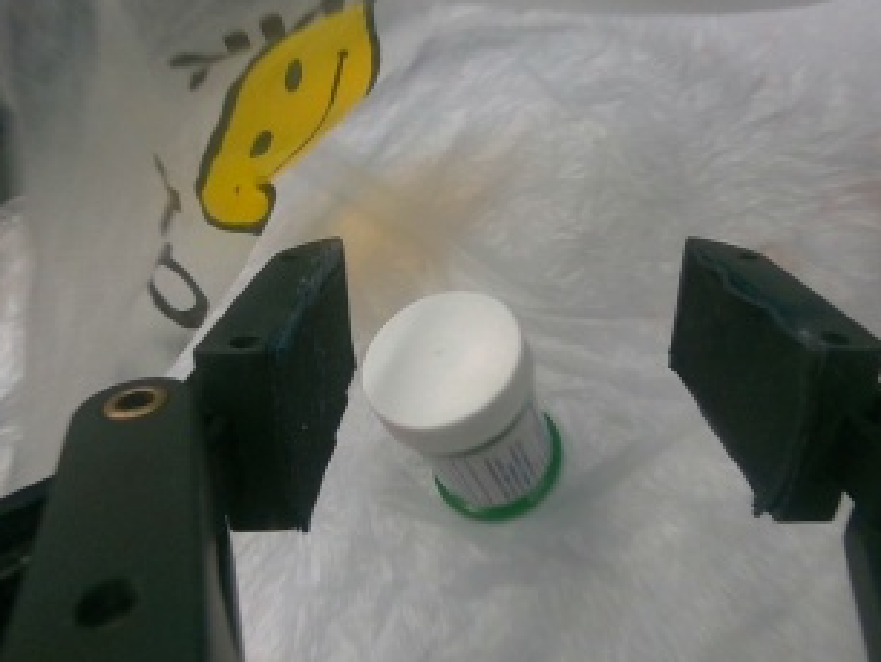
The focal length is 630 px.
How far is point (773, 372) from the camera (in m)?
0.083
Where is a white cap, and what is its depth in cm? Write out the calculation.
Position in the image: (447, 358)
Endpoints: (414, 304), (484, 443)
Span in pixels = √((484 − 414)² + (443 − 304)²) = 156 px
Actual span ≈ 3.8 cm
Depth = focal length × actual span ÷ span in pixels = 630 × 3.8 ÷ 156 = 15.3 cm
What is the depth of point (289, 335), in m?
0.081
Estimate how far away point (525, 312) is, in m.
0.214
